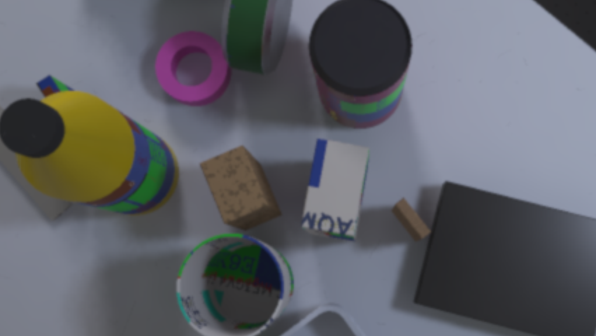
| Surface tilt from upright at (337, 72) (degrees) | 89 deg |
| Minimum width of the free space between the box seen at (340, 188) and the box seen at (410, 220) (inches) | 0.9in |
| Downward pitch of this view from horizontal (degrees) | 81 deg |
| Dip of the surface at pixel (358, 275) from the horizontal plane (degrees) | 0 deg |
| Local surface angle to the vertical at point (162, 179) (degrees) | 0 deg |
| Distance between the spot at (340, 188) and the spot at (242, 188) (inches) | 2.6in |
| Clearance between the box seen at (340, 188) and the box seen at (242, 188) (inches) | 1.0in |
